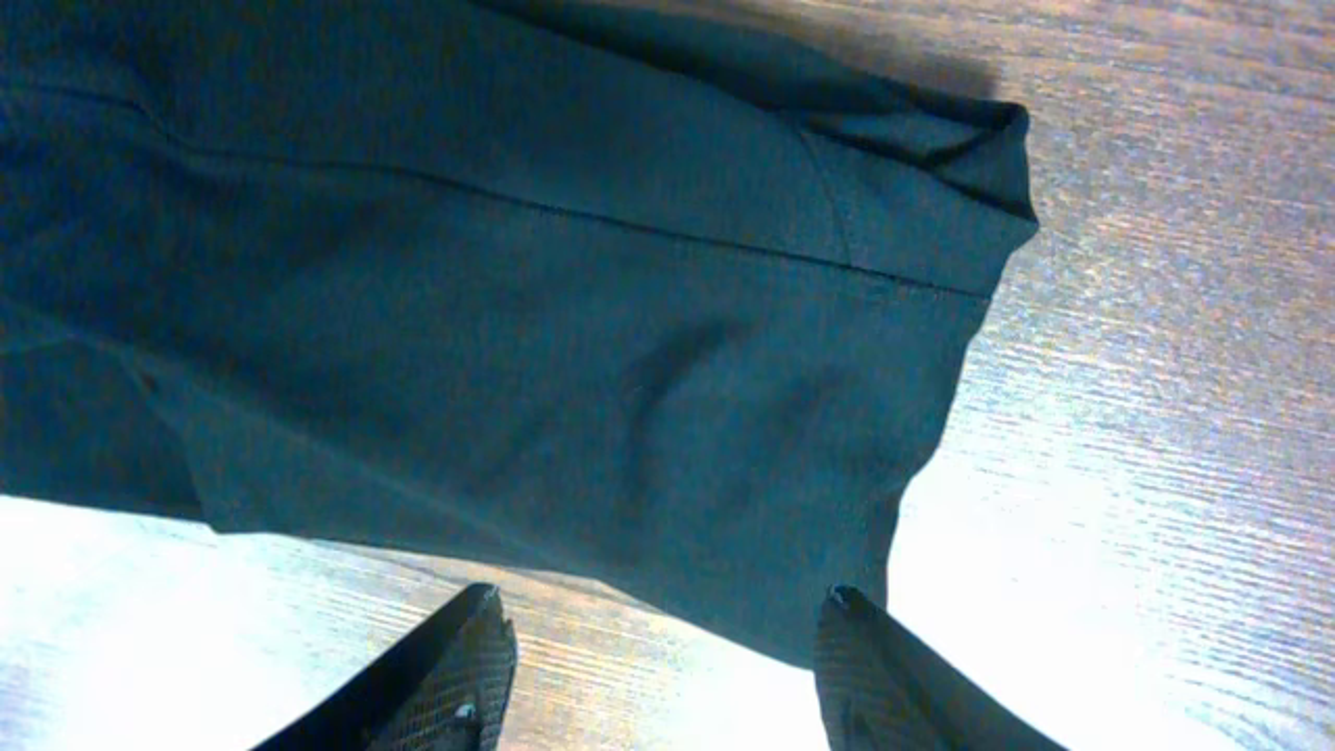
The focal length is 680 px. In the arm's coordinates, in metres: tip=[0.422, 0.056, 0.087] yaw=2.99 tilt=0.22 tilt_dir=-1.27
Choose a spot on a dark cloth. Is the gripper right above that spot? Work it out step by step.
Dark cloth: at (497, 284)
Where the gripper would land: (696, 425)
Error right in the image ≈ -0.054 m
Error up in the image ≈ 0.037 m
Image right, in the arm's axes = (cos(yaw), sin(yaw)) = (cos(2.99), sin(2.99)) = (-0.989, 0.151)
Image up, in the arm's axes = (-sin(yaw), cos(yaw)) = (-0.151, -0.989)
Move = error right × image right + error up × image up = -0.054 × (-0.989, 0.151) + 0.037 × (-0.151, -0.989) = (0.048, -0.045) m
New position = tip + move = (0.422, 0.056) + (0.048, -0.045) = (0.470, 0.011) m
Length of the move = √(0.048² + (-0.045)²) = 0.066 m
Lined up (within 0.02 m)? 0.066 ≥ 0.02, so no
